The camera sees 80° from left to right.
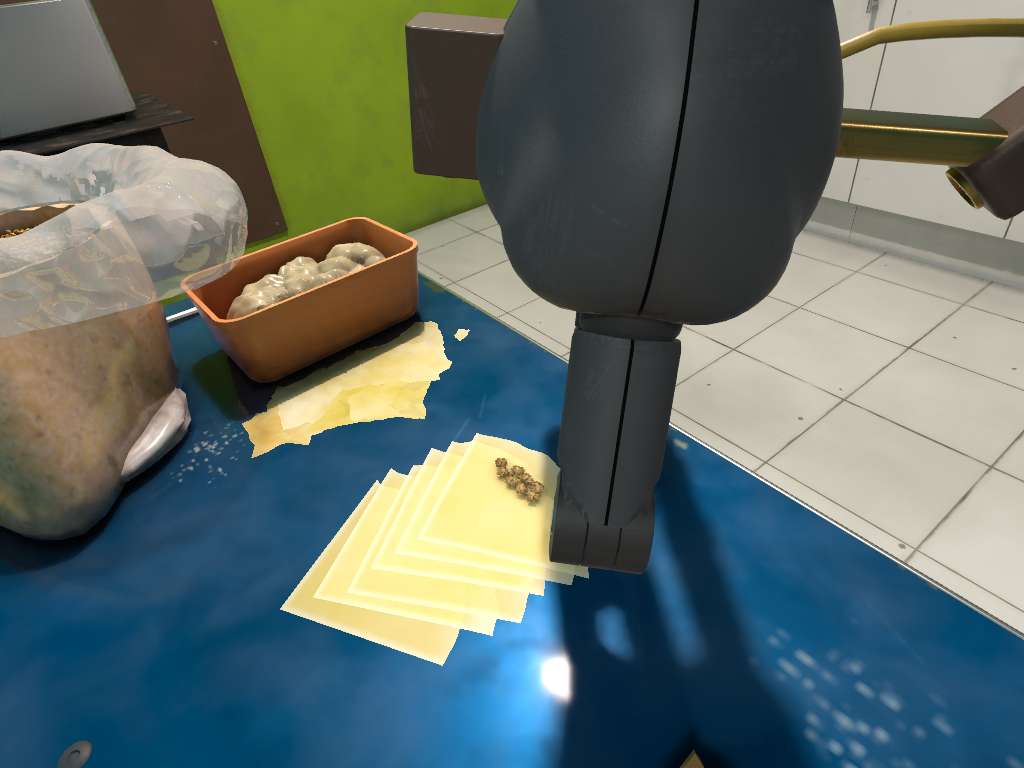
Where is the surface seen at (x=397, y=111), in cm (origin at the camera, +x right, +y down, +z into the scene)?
(-42.1, -100.2, 223.3)

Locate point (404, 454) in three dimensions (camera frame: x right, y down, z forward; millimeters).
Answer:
(-53, 35, 301)

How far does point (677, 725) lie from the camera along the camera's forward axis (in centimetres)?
18.8

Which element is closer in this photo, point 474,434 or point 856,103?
point 474,434

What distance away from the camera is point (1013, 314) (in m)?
1.608

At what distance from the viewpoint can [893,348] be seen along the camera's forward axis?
5.054ft

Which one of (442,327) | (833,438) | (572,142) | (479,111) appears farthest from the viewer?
(833,438)

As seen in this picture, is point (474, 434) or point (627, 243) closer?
point (627, 243)

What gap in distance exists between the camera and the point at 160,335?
12.88 inches

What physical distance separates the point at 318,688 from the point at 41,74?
129.6 centimetres

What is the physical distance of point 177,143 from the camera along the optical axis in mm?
1849

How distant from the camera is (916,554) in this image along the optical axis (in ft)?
3.481

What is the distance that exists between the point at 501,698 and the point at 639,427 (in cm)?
12.4

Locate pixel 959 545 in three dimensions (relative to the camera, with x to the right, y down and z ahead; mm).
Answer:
(786, 284, 1067)

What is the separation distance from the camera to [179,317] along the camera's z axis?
437 millimetres

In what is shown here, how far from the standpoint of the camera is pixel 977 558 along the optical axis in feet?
3.423

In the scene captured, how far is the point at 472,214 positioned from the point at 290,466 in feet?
7.845

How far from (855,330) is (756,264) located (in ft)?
5.733

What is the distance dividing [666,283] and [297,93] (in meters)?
2.239

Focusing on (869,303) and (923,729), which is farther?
(869,303)

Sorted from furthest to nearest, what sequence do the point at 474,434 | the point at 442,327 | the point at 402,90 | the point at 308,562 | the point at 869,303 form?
the point at 402,90, the point at 869,303, the point at 442,327, the point at 474,434, the point at 308,562

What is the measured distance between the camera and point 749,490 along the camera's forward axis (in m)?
0.261

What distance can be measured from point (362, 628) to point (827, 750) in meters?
0.156
